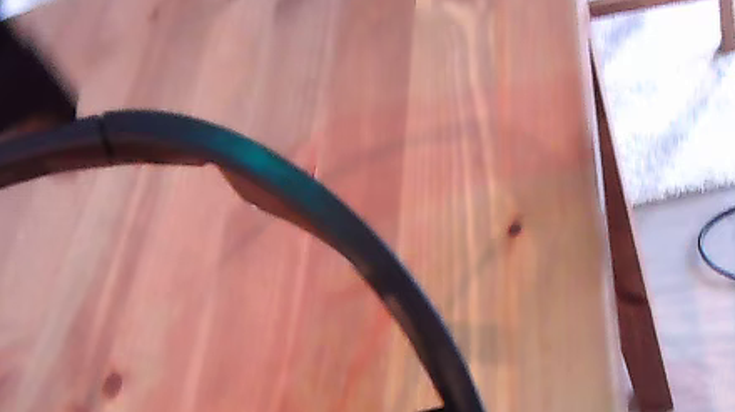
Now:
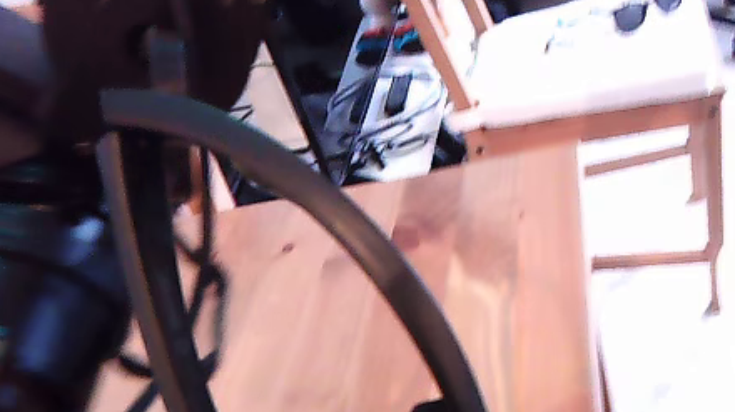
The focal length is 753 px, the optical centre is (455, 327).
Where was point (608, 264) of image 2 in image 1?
[608, 8]
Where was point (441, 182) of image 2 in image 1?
out of view
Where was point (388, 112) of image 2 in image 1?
out of view
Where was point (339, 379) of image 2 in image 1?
[306, 128]
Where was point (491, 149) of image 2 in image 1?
out of view
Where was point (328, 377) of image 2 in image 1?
[294, 128]
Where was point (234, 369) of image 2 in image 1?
hidden
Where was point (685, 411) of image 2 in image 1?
[696, 161]
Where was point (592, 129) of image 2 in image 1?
out of view
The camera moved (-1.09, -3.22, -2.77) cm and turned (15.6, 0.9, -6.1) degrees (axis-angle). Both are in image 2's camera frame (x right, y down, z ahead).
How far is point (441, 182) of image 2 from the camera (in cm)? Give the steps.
Same point in image 1: out of view, so can't triangulate
Estimated depth ~ 57.7 cm
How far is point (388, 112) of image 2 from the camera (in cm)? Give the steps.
Same point in image 1: out of view, so can't triangulate
Estimated depth ~ 177.6 cm
